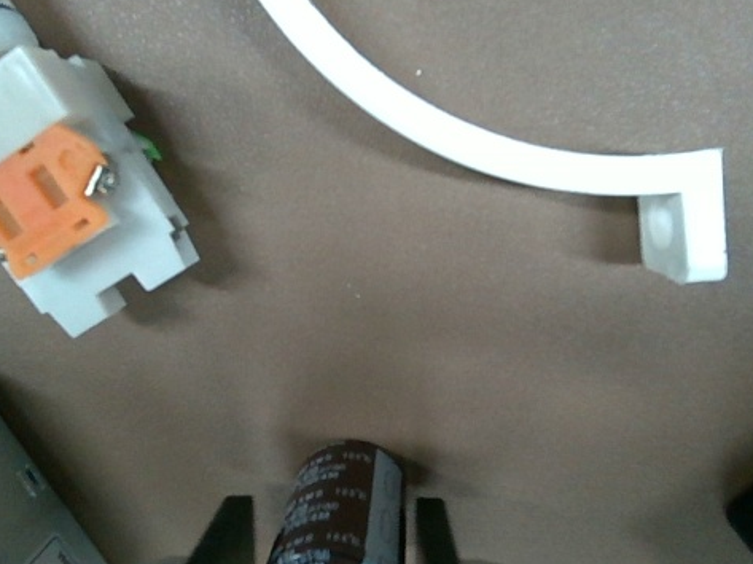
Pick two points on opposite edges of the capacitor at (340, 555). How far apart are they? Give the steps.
Actual size: about 2.7 cm
Edge pixels: (269, 555), (403, 555)
Size in the image = 403 - 269 = 134 px
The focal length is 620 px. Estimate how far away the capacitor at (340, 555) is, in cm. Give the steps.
Depth = focal length * actual size / size in the image = 620 * 2.7 / 134 = 12.5 cm
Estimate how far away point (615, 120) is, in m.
0.132
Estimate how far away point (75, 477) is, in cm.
16.7
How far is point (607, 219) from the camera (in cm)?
13.8
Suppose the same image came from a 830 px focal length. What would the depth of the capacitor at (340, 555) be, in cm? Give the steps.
Depth = focal length * actual size / size in the image = 830 * 2.7 / 134 = 16.7 cm
